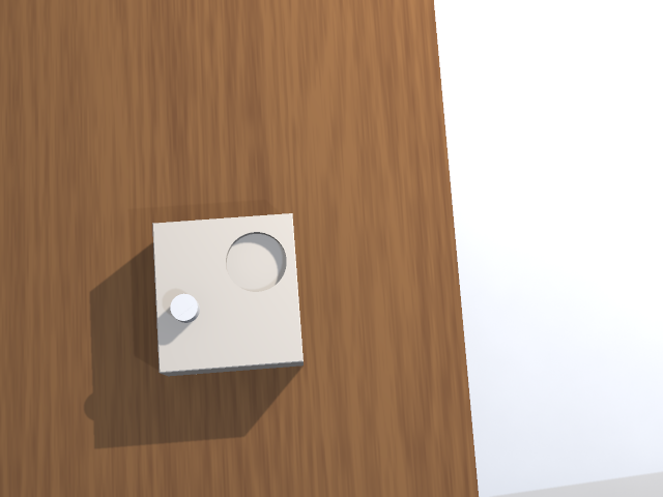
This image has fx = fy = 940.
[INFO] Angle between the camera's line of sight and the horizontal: 79 degrees
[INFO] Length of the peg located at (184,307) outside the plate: 1 cm
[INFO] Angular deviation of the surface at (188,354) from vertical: 90 degrees
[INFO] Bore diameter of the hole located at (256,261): 3 cm
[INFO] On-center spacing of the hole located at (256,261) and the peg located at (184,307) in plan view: 5 cm
